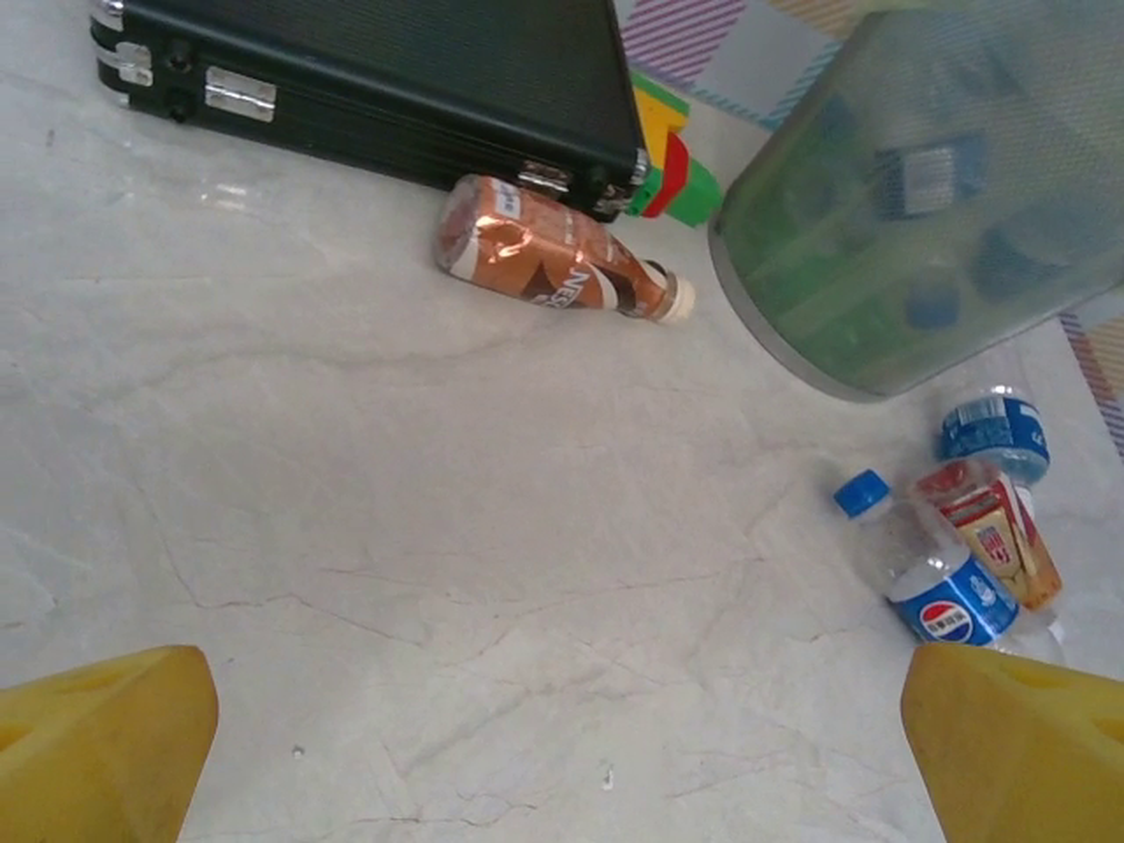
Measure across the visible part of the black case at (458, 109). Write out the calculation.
Physical span ≈ 28.2 cm
Edges: (137, 109), (634, 109)
Span in pixels = 634 − 137 = 497 px
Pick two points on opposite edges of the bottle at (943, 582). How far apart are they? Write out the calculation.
Physical span ≈ 5.7 cm
Edges: (904, 621), (972, 555)
Span in pixels = √((972 − 904)² + (621 − 555)²) = 95 px
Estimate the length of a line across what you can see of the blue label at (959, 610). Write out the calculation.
Physical span ≈ 5.4 cm
Edges: (918, 635), (1001, 587)
Span in pixels = √((1001 − 918)² + (635 − 587)²) = 96 px
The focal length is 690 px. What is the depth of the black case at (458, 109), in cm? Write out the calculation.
Depth = focal length × physical span ÷ span in pixels = 690 × 28.2 ÷ 497 = 39.2 cm
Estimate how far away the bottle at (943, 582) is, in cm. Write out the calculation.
Depth = focal length × physical span ÷ span in pixels = 690 × 5.7 ÷ 95 = 41.4 cm
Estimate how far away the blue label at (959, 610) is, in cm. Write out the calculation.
Depth = focal length × physical span ÷ span in pixels = 690 × 5.4 ÷ 96 = 38.8 cm
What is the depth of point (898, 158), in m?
0.38
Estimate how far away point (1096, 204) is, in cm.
33.4
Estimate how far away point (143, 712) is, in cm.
7.8
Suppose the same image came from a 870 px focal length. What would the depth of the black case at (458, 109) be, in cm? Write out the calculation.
Depth = focal length × physical span ÷ span in pixels = 870 × 28.2 ÷ 497 = 49.4 cm
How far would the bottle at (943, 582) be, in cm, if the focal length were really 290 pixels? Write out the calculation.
Depth = focal length × physical span ÷ span in pixels = 290 × 5.7 ÷ 95 = 17.4 cm
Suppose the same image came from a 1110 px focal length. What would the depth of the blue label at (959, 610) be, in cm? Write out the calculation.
Depth = focal length × physical span ÷ span in pixels = 1110 × 5.4 ÷ 96 = 62.4 cm
